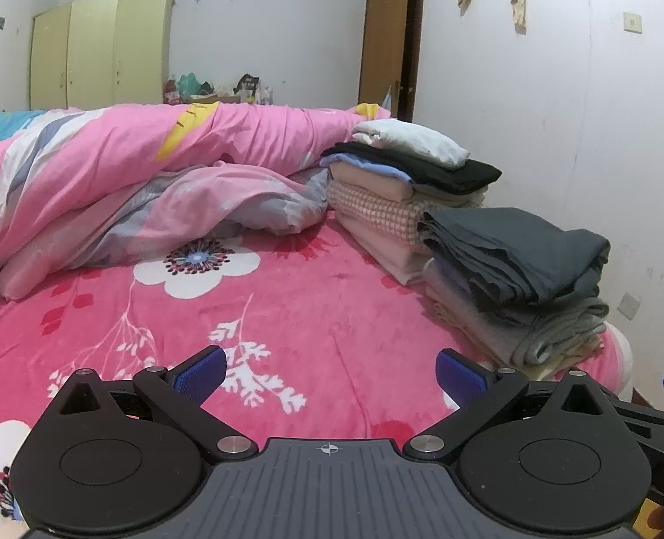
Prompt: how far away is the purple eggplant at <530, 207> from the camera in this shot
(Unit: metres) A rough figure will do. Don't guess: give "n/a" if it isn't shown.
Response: n/a

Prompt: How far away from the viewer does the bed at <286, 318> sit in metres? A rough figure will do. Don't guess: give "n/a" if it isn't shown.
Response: About 0.45 m

